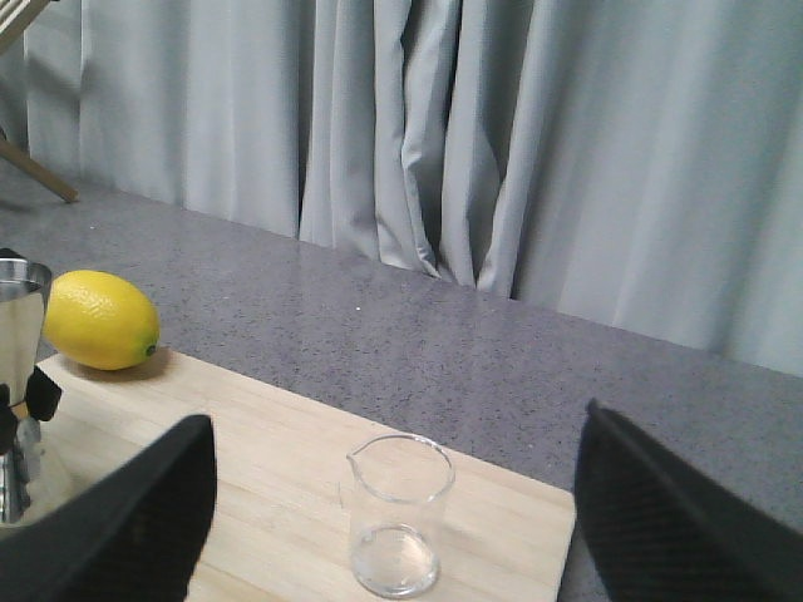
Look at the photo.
The planar move that aligns the end effector with the jigger is seventeen centimetres left and twelve centimetres down.
The fingertips would draw level with the jigger after a forward move of fifteen centimetres.
The left/right displacement of the lemon relative to the tool tip is twenty centimetres left.
